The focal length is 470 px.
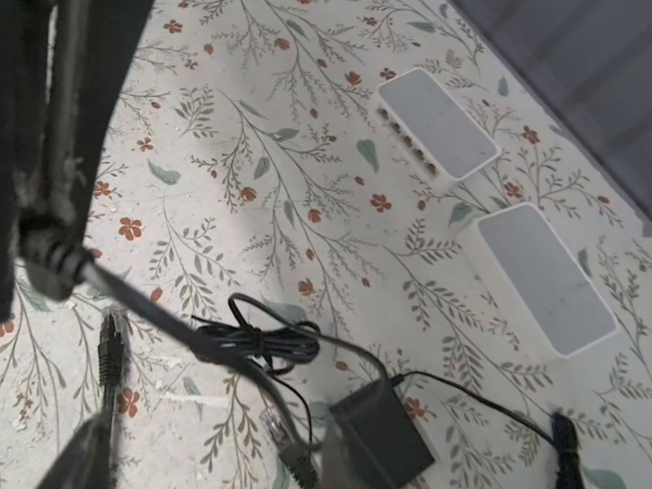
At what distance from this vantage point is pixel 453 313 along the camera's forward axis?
0.387 m

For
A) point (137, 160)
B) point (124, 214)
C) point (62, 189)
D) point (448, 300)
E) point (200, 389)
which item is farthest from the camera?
point (448, 300)

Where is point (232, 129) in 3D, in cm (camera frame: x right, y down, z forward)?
(-7.8, -9.0, 37.8)

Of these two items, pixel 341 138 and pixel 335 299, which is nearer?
pixel 335 299

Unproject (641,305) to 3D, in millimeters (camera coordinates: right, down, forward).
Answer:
(244, 39, 461)

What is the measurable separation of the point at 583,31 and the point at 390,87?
0.224m

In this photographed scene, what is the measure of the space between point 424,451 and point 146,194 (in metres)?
0.230

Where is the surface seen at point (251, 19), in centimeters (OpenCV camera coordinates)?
(-7.3, -20.8, 44.0)

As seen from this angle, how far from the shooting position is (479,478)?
0.344 m

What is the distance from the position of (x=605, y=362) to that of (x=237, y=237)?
0.286m

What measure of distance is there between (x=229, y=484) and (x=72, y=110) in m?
0.256

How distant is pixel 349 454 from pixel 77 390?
0.231 meters

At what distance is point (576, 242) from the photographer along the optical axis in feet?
1.528

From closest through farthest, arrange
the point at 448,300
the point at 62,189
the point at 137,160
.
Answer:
the point at 62,189, the point at 137,160, the point at 448,300

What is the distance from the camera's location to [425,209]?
1.375 feet

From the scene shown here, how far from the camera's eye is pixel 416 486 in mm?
326

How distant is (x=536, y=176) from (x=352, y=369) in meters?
0.265

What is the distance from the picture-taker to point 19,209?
0.230 ft

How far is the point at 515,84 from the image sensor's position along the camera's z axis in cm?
53.5

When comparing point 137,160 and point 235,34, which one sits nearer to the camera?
point 137,160

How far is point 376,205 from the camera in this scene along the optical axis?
402 mm

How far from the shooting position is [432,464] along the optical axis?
1.099 ft

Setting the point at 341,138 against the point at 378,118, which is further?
the point at 378,118
